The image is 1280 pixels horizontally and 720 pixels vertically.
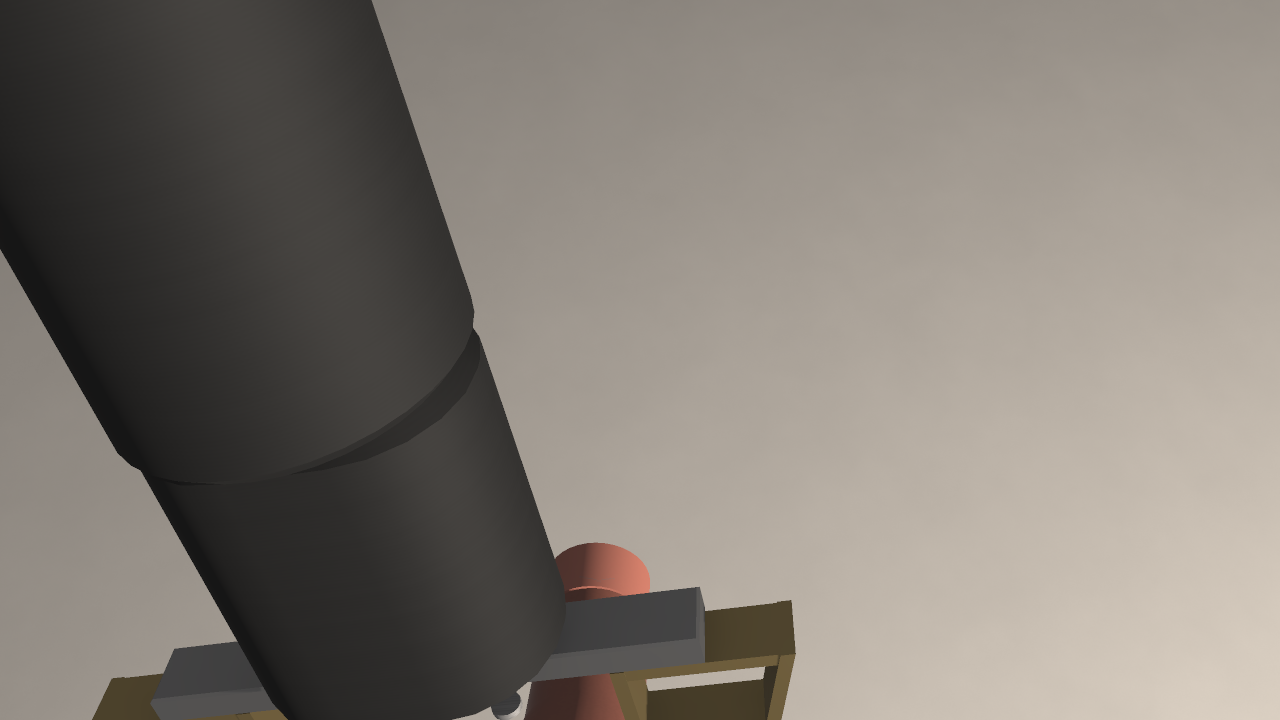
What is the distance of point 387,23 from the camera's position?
952 mm

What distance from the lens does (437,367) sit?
169 mm

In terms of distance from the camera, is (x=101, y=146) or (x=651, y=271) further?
(x=651, y=271)

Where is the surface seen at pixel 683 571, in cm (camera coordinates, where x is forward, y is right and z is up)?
(72.1, 2.5, -12.0)

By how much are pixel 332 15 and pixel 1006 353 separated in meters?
0.707

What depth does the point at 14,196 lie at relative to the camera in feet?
0.461

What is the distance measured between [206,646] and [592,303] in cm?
59.8

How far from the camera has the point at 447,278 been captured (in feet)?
0.562

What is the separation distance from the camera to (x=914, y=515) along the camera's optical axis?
0.740 m

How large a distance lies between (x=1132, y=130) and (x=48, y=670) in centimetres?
77.7

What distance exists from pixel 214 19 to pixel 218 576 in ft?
0.285

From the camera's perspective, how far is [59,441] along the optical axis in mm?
764

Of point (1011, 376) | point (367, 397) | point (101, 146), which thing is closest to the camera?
point (101, 146)

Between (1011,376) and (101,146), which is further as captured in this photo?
(1011,376)

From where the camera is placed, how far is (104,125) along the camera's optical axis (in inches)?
5.25

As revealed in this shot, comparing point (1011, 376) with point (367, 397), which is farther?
point (1011, 376)

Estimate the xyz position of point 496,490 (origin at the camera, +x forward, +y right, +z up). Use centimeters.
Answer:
(18.6, -2.1, -1.9)

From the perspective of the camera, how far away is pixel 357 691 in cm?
19.5

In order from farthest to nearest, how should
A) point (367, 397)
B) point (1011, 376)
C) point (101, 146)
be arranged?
point (1011, 376) > point (367, 397) > point (101, 146)

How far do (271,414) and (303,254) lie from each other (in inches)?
0.84

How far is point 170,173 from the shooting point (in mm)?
138

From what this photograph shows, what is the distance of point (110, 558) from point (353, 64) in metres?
0.652

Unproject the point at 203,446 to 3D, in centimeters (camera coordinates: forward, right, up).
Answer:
(15.8, -5.5, -1.1)
